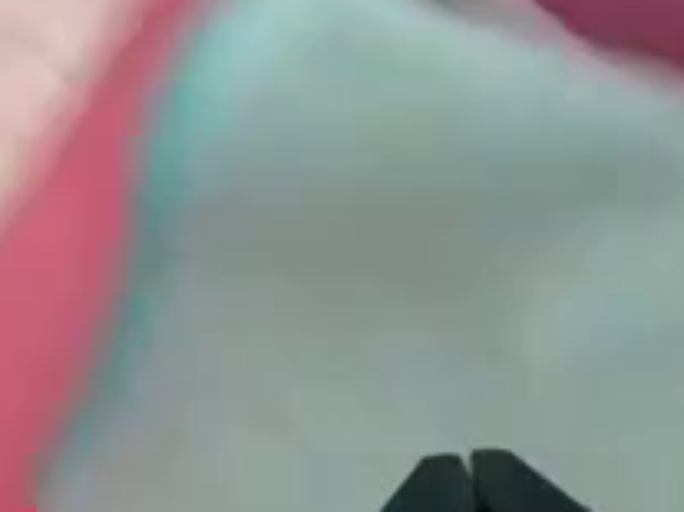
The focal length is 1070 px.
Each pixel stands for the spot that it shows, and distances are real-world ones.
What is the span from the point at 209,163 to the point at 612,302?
59 millimetres

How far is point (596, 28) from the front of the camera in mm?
140

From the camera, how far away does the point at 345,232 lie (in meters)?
0.149

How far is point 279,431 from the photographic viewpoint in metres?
0.158

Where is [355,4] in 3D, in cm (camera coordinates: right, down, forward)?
(0.2, -3.3, 14.2)

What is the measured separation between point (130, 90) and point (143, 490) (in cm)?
6.1

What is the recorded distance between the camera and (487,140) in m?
0.139

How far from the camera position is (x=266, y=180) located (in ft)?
0.494

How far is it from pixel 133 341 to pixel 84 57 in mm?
84

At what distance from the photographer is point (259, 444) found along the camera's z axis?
0.159 metres

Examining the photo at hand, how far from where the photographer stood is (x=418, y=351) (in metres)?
0.150

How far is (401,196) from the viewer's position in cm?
14.4

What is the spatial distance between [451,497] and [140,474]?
0.278 ft

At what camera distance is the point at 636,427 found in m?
0.140

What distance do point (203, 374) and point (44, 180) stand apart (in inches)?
1.45

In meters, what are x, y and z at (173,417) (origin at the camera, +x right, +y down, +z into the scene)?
(-0.026, 0.025, 0.163)

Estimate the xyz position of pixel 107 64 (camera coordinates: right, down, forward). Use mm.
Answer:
(-33, -27, 154)

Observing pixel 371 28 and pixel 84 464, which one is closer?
pixel 371 28

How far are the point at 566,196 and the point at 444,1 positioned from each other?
30mm
